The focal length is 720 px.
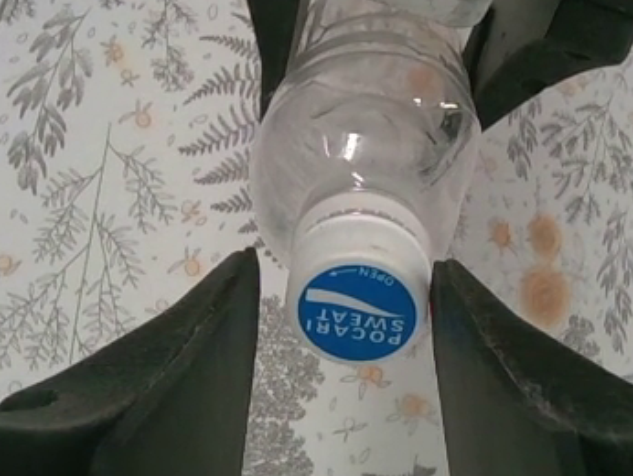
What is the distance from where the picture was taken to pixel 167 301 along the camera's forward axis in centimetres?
40.4

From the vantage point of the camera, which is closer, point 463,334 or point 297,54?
point 463,334

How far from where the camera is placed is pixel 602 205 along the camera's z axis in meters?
0.53

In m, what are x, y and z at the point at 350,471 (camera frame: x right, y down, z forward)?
(0.020, 0.135, 0.427)

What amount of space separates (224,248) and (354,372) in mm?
108

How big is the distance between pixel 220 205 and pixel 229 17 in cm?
12.0

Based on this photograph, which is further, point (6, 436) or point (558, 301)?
point (558, 301)

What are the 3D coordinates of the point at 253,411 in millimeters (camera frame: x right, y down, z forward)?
(-35, 96, 412)

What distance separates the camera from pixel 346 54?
188 millimetres

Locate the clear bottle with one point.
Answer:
[368,140]

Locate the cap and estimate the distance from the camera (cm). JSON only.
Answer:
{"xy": [359, 304], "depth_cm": 14.7}

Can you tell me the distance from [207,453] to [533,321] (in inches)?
16.83

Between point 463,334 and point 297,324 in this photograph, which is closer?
point 463,334

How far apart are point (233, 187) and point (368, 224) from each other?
11.18 inches

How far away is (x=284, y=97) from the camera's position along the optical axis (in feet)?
0.62

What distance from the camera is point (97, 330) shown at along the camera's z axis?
389 mm

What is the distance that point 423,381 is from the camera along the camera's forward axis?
0.45 metres

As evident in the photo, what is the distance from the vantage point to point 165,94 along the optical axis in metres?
0.42

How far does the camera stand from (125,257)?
399 mm
